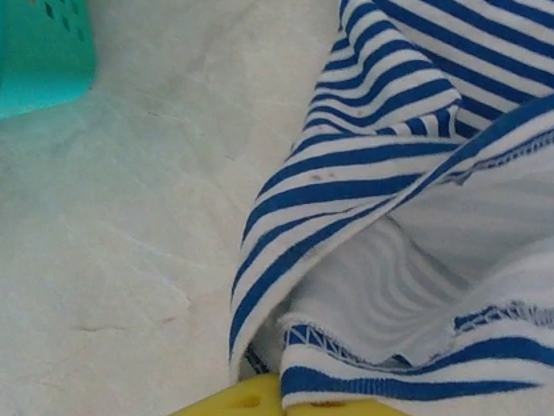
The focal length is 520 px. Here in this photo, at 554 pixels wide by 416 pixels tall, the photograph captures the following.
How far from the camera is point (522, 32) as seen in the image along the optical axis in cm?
18.6

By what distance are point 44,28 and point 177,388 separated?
15.2 centimetres

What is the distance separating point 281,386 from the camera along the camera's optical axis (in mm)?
81

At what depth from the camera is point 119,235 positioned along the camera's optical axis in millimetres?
228

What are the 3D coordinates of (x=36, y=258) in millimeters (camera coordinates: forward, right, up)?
(239, -110, -23)

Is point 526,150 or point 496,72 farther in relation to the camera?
point 496,72

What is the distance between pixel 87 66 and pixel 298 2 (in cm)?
8.8

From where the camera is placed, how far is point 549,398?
0.193m

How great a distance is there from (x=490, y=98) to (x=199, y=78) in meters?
0.114

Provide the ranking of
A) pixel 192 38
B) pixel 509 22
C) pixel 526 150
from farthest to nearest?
1. pixel 192 38
2. pixel 509 22
3. pixel 526 150

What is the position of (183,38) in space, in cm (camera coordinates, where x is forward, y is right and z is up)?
(21.7, -3.9, 7.0)

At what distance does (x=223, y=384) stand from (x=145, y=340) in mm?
39

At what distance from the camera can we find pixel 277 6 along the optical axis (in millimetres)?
207

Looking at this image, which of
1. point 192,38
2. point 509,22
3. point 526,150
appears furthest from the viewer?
point 192,38

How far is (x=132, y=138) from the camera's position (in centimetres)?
22.4

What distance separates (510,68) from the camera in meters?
0.187

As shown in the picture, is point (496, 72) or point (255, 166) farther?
point (255, 166)

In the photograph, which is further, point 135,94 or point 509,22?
point 135,94

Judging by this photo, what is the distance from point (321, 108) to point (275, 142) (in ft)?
0.097

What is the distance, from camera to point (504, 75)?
187 millimetres

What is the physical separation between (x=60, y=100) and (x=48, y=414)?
5.67 inches

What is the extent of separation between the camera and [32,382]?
0.797ft

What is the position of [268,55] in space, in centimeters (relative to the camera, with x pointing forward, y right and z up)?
(20.9, -0.3, 6.1)
